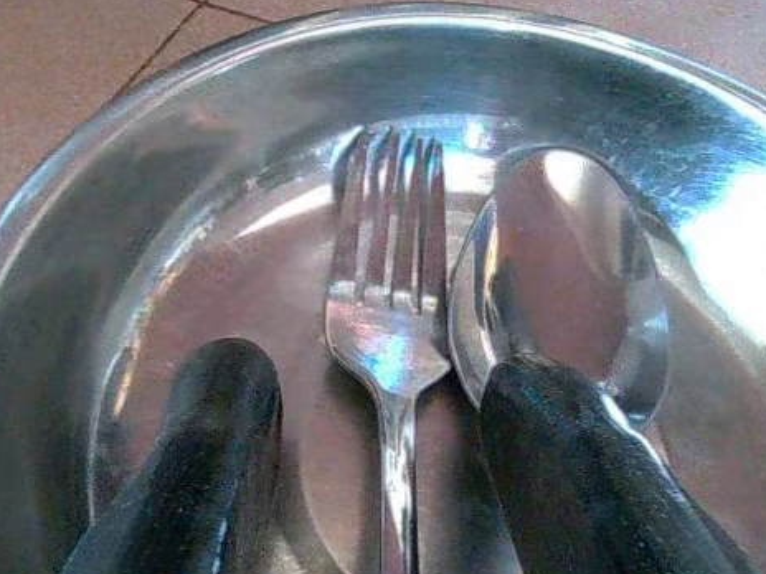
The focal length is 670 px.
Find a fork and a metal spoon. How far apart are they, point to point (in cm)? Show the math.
Fork: at (383, 309), depth: about 12.8 cm
Metal spoon: at (557, 276), depth: about 13.0 cm
Offset across the image: about 3.5 cm
Depth offset = 13.0 - 12.8 = 0.2 cm
Total distance = sqrt(offset across the image^2 + depth offset^2) = sqrt(3.5^2 + 0.2^2) = 3.5 cm
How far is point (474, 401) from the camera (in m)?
0.118
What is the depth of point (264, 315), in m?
0.137
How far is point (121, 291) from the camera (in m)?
0.129
